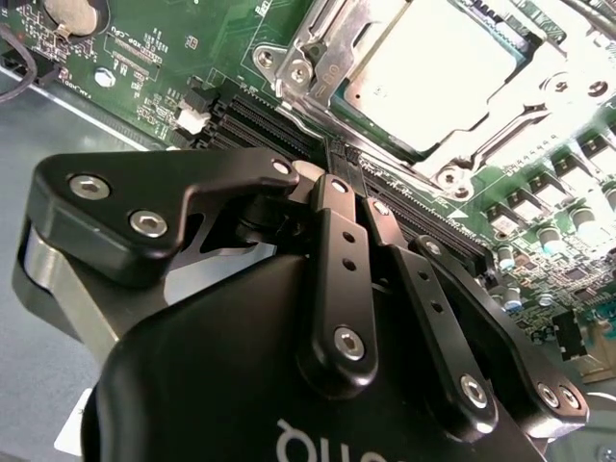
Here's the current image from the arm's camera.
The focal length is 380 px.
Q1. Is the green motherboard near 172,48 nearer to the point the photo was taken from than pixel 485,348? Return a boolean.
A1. False

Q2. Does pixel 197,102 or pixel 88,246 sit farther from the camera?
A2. Pixel 197,102

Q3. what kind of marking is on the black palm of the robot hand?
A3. light-coloured lettering, partly cut off

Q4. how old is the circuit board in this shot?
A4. Can't tell the board's age from a photo.

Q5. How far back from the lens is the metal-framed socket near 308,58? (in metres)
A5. About 0.129 meters

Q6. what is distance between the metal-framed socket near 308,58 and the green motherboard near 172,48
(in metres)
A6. About 0.053 meters

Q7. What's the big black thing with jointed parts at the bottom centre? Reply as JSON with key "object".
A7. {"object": "robot hand"}

